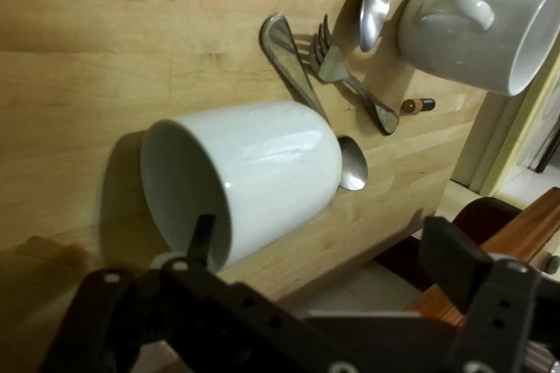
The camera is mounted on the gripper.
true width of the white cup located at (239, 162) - 0.072 metres.
